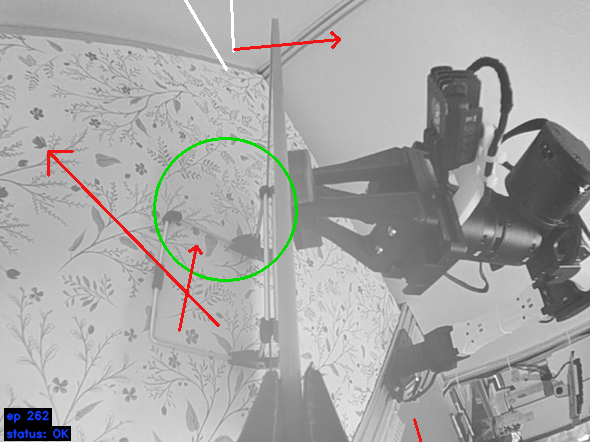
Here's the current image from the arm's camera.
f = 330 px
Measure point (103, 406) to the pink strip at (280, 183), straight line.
9.1 inches
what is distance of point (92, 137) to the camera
12.2 inches
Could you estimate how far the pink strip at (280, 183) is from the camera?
5.4 inches
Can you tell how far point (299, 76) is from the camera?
31.7 inches
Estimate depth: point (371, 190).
9.0 inches
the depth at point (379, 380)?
21.3 inches
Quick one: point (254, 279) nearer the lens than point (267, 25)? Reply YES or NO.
YES
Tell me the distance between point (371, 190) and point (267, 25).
23.6 inches
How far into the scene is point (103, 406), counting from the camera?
8.0 inches
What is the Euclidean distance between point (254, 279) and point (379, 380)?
12.8 inches
